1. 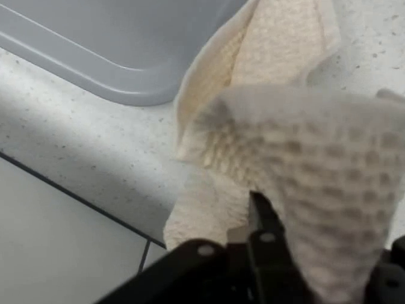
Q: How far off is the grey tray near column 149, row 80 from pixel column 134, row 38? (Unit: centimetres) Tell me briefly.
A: The distance is about 2.9 cm.
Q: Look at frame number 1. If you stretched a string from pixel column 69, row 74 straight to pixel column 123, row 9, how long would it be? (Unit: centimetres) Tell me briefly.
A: Estimated: 5.7 cm.
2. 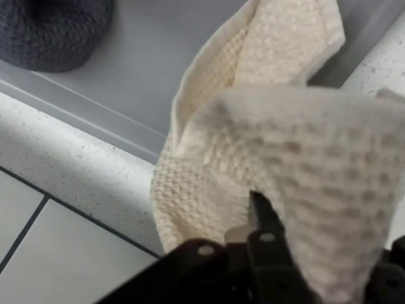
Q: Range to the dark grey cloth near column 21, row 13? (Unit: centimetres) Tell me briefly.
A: Looks like 22.7 cm.
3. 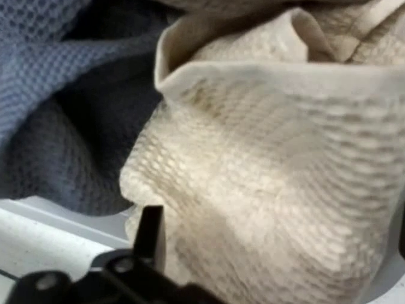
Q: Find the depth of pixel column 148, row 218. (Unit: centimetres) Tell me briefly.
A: Approximately 14.2 cm.
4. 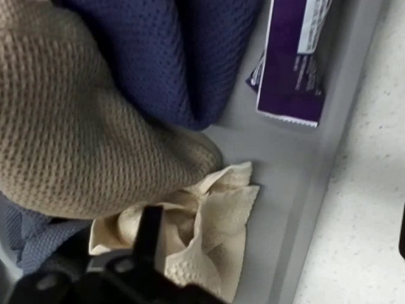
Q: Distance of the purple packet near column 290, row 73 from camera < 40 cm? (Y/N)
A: Y.
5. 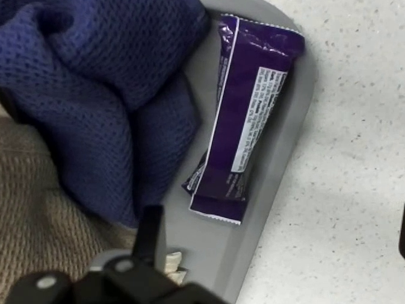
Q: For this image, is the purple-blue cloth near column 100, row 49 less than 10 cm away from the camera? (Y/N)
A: N.
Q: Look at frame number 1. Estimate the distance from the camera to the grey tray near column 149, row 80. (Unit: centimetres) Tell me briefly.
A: That's 29.9 cm.
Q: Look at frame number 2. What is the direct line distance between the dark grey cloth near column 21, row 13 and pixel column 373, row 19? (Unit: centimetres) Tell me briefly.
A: Somewhere around 19.0 cm.
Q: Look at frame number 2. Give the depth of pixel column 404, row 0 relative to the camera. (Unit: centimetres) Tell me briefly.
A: It's about 23.9 cm away.
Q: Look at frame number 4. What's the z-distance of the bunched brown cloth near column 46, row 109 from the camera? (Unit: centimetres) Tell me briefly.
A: Around 23.4 cm.
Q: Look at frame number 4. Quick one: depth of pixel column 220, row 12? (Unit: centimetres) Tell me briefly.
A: 25.5 cm, roughly.
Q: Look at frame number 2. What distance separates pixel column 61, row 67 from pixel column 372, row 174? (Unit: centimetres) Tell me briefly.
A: I'd say 22.6 cm.
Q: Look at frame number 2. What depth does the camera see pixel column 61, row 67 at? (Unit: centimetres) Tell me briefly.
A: 28.9 cm.
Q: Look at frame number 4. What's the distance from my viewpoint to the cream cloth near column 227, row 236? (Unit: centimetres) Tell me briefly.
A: Maybe 36.5 cm.
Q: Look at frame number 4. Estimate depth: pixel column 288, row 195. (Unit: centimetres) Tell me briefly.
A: Estimated at 33.9 cm.
